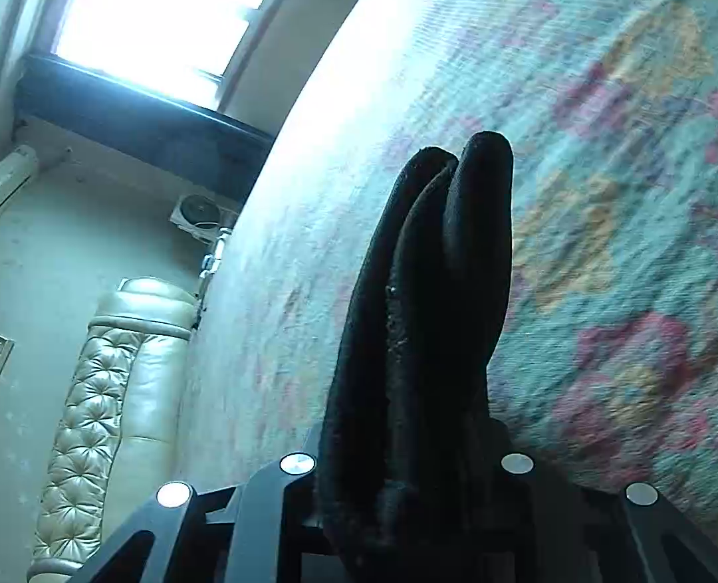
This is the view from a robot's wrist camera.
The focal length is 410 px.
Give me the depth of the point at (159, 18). 91.3 inches
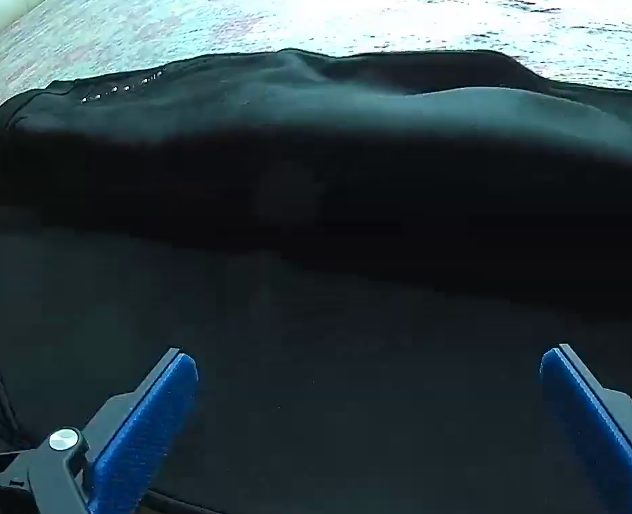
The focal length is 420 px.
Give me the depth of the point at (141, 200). 9.2 inches
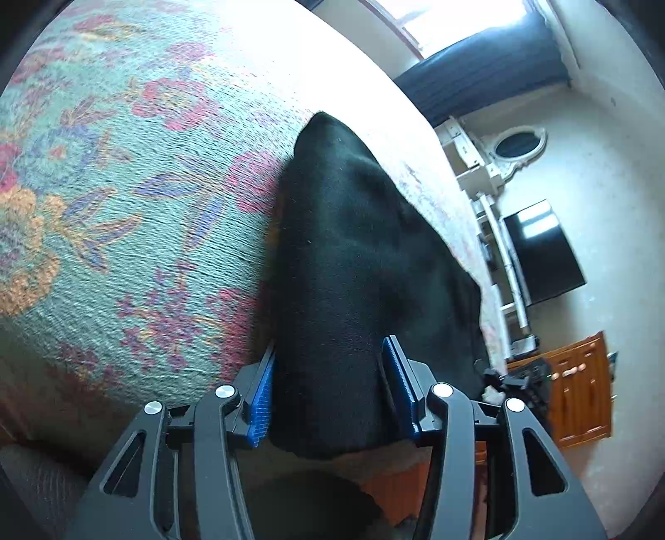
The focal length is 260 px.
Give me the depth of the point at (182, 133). 5.3 inches
